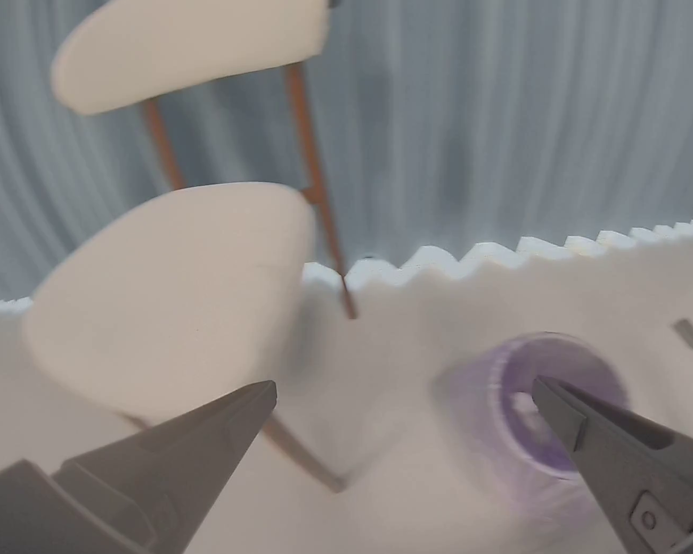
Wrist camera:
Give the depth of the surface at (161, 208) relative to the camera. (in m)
0.407 m

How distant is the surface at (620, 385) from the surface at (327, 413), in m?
0.539 m

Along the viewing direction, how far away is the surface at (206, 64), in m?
0.297 m

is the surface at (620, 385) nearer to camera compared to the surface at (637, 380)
yes

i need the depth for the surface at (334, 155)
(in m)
0.555 m

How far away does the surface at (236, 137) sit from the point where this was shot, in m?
0.542 m

